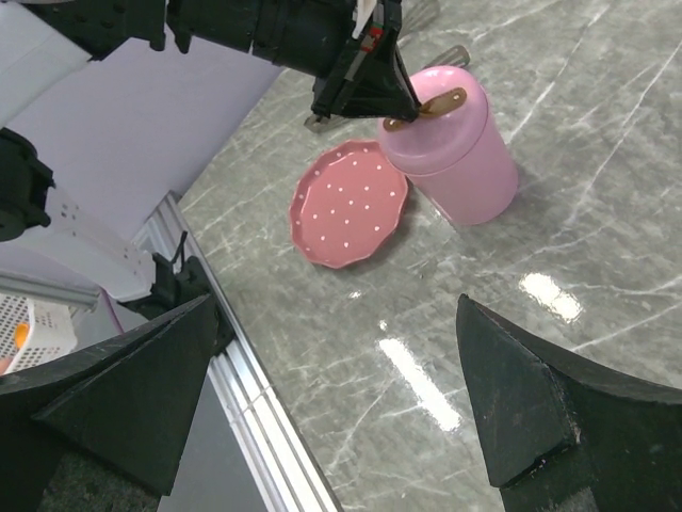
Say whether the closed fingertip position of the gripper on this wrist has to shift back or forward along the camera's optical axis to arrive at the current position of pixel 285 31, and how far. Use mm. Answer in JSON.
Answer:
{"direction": "forward", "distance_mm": 133}

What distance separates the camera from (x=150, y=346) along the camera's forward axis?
0.10 m

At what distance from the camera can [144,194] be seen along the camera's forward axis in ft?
2.81

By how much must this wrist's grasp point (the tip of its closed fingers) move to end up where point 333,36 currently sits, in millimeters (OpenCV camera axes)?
(-6, -170, 142)

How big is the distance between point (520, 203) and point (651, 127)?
0.15 metres

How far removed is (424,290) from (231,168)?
0.47 meters

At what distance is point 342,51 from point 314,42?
23mm

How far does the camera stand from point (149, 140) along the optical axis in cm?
78.9

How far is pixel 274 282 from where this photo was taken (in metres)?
0.65

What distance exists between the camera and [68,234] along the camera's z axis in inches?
17.51

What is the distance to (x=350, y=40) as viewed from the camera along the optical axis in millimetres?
275

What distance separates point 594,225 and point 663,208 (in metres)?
0.06

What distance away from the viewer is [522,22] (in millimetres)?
553

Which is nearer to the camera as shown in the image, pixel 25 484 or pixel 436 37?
pixel 25 484

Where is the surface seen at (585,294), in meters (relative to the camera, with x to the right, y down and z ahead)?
(0.239, 0.041, 0.420)

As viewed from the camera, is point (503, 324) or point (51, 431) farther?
point (503, 324)

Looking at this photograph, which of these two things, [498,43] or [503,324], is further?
[498,43]

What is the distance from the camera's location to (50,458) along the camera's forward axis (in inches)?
2.70

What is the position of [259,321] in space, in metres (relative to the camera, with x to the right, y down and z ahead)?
(-0.136, 0.103, 0.641)

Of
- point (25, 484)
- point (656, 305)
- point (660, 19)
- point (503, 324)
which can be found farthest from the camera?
point (660, 19)

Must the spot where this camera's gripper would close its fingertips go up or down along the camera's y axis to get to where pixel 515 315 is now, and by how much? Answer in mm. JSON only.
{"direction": "down", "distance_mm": 47}

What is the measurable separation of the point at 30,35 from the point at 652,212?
1.724 ft

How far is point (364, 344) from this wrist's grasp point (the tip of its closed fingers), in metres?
0.40

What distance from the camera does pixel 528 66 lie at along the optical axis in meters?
0.53

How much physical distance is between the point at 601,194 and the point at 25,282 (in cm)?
99.8

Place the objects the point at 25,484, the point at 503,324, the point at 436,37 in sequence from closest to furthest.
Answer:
the point at 25,484 < the point at 503,324 < the point at 436,37

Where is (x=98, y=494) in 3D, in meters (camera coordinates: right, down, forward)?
(-0.050, 0.048, 0.082)
